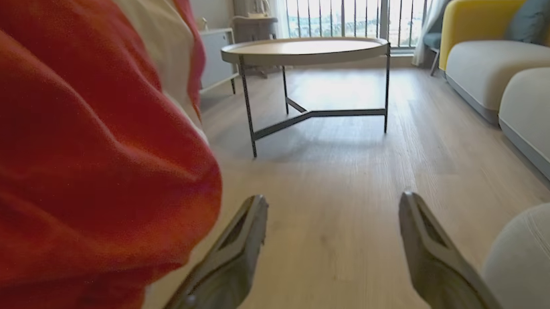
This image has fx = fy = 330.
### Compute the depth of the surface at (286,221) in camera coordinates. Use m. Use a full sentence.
The estimated depth of the surface at (286,221) from the camera is 1.039 m.

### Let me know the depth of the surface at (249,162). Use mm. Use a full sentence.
The surface at (249,162) has a depth from the camera of 1484 mm.

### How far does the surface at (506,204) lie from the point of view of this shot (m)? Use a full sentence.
Measured from the camera, the surface at (506,204) is 0.930 m away.

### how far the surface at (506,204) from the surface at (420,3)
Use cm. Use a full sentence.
Measured point to point, the surface at (506,204) and the surface at (420,3) are 277.1 cm apart.

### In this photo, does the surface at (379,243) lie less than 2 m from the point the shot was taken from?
yep

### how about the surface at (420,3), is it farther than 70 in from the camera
yep

